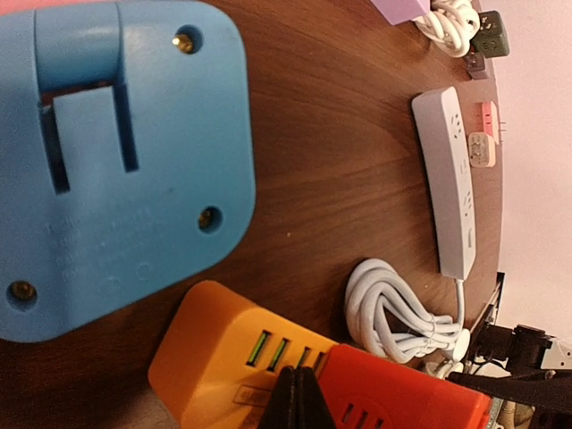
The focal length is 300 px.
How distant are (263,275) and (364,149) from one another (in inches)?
3.68

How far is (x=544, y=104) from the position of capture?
17.81 inches

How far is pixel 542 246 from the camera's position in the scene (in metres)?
0.512

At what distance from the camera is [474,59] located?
0.306 m

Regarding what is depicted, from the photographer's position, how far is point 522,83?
476 mm

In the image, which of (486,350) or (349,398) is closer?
(349,398)

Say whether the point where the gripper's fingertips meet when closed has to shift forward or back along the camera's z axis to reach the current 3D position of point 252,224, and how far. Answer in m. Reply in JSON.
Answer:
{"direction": "forward", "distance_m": 0.026}

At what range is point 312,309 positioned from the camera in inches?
5.78

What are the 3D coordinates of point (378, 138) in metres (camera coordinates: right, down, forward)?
(0.052, -0.052, 0.176)

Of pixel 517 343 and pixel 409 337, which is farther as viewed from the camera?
pixel 517 343

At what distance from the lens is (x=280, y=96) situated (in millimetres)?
123

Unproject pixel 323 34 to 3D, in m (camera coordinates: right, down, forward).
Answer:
(0.016, -0.100, 0.138)

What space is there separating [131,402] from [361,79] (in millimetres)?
196

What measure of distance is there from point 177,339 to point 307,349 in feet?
0.150

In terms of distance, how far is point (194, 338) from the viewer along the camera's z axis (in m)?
0.083

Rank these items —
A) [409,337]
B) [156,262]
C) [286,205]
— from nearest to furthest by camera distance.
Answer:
1. [156,262]
2. [286,205]
3. [409,337]

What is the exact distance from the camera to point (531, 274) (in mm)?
543

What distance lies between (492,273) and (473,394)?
1.796ft

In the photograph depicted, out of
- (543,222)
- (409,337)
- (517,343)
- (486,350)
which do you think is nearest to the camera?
(409,337)

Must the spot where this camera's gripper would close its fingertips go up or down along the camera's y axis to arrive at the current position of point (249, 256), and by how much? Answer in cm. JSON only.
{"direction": "up", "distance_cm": 4.0}

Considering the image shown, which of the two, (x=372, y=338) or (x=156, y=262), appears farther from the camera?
(x=372, y=338)

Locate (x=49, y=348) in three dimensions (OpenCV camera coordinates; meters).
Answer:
(-0.077, 0.040, 0.068)

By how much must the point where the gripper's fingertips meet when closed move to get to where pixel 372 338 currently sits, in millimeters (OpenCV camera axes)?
(41, 9, 57)

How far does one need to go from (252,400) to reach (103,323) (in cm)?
5.5

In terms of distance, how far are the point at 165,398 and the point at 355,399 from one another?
0.063 m

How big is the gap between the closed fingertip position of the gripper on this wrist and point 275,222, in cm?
6.4

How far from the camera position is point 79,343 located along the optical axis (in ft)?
0.246
